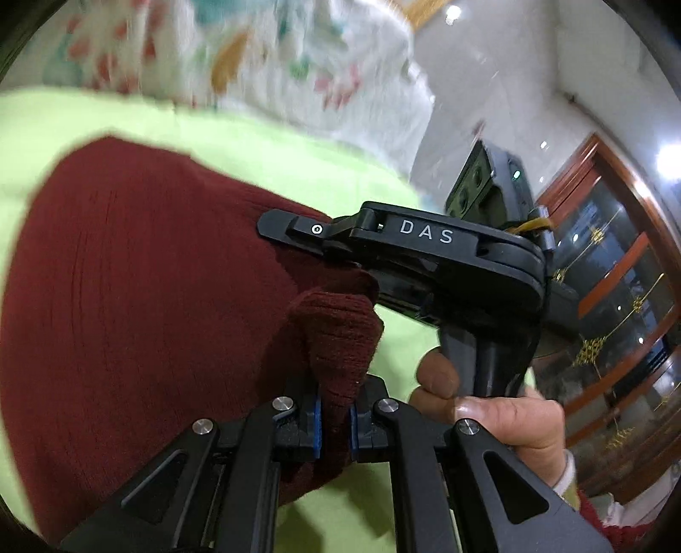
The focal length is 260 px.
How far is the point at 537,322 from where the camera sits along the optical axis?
0.088 m

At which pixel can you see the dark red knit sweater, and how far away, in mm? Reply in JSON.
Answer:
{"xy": [128, 298], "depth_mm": 114}

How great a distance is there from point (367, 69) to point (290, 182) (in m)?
0.384

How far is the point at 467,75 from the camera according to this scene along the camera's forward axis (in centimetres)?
79.5

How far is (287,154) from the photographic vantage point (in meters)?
0.390

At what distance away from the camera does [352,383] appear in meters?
0.085

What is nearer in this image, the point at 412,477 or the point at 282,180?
the point at 412,477

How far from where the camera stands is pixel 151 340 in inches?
4.49

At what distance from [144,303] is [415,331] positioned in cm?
30.4

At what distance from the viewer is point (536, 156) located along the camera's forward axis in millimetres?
1430

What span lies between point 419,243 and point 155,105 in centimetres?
41.9

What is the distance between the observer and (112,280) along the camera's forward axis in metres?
0.110

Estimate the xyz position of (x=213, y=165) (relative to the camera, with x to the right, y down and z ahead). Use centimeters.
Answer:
(-14.6, -14.1, 26.7)

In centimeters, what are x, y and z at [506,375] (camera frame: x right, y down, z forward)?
(7.7, 4.2, 9.4)

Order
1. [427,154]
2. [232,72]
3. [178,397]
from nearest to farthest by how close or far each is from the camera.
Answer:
[178,397] → [232,72] → [427,154]

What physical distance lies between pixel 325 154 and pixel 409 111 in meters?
0.369

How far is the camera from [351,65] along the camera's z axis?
16.52 inches

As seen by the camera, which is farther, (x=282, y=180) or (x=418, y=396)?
(x=282, y=180)
